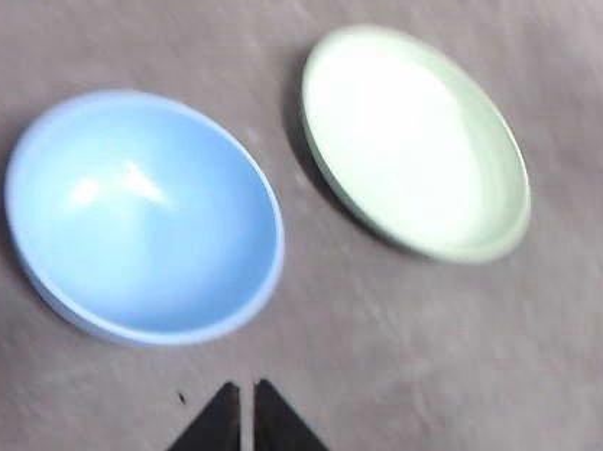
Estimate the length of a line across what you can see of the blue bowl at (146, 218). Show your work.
Physical span ≈ 14.2 cm
Edges: (6, 217), (281, 217)
Apparent span = 281 - 6 = 275 px
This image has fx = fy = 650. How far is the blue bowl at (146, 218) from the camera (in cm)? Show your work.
Distance from the camera = focal length · physical span / apparent span = 650 · 14.2 / 275 = 33.6 cm
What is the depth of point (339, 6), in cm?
55.5
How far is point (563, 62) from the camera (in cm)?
68.4
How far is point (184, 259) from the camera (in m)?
0.36
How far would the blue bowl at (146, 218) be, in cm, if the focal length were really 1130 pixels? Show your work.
Distance from the camera = focal length · physical span / apparent span = 1130 · 14.2 / 275 = 58.3 cm
